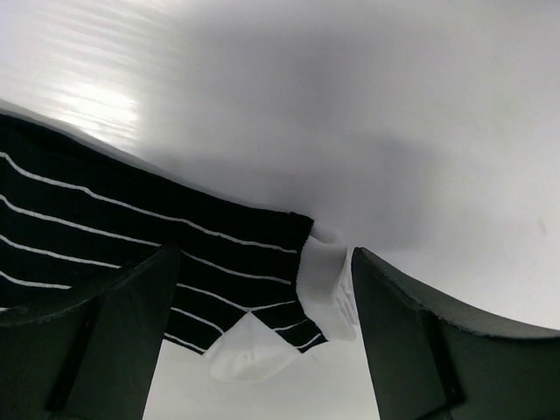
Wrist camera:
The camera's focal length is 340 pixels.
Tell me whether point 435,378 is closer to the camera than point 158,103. yes
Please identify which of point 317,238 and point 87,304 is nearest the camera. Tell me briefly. I'd say point 87,304.
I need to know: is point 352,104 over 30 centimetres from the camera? no
